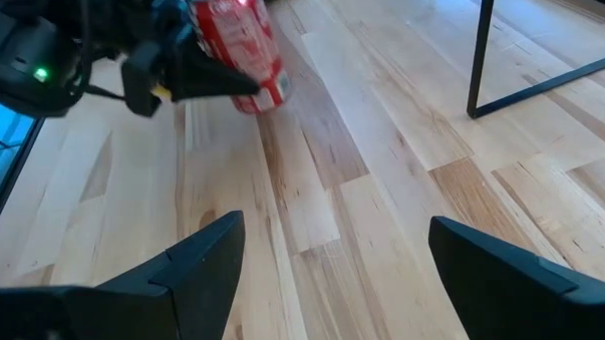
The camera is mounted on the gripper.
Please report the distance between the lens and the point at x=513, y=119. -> 0.285m
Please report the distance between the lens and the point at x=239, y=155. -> 0.346m
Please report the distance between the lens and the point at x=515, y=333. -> 0.068m
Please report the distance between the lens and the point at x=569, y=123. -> 0.268m
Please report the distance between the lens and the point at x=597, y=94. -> 0.279m
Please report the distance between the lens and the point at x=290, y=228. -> 0.274m
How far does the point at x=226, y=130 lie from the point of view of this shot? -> 0.377m
